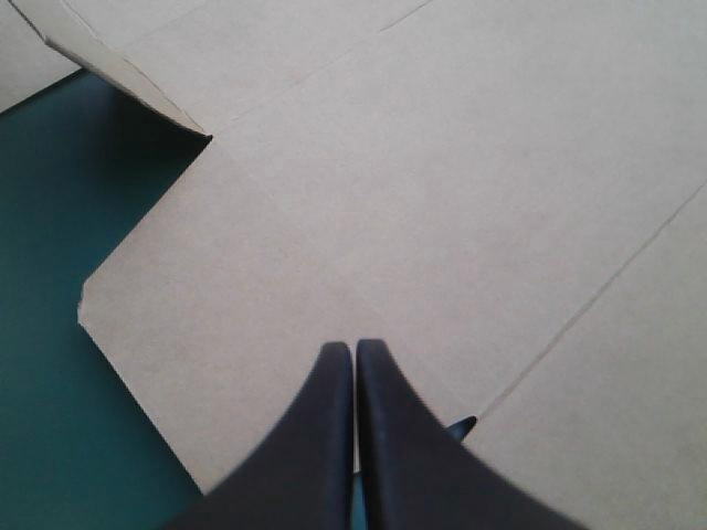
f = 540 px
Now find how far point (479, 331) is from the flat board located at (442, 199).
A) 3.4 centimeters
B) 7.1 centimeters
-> B)
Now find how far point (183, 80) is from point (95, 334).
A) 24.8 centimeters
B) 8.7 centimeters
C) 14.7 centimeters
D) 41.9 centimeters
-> C)
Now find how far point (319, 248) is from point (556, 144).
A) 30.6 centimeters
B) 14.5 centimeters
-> B)
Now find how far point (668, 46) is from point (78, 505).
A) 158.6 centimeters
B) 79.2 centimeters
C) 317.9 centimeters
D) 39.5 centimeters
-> D)
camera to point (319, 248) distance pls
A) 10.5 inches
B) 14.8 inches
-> A)
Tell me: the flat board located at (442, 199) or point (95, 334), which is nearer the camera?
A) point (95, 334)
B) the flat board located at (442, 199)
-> A)
